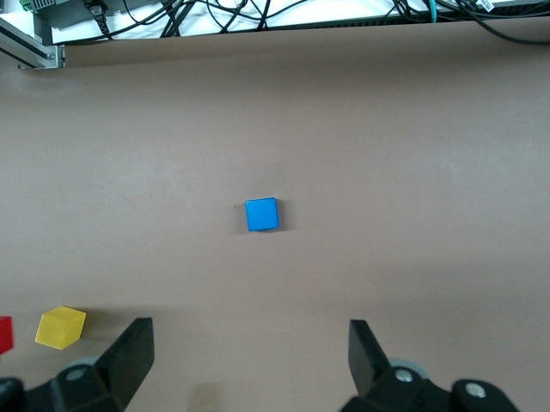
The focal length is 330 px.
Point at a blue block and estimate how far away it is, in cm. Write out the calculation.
Position in the image: (260, 215)
Edge pixels: (260, 198), (264, 231)
Apparent span = √((264 - 260)² + (231 - 198)²) = 33 px
True span ≈ 5.4 cm
Distance = focal length × true span / apparent span = 330 × 5.4 / 33 = 54.0 cm
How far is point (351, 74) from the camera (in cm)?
57.8
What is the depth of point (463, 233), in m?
0.57
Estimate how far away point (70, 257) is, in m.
0.60
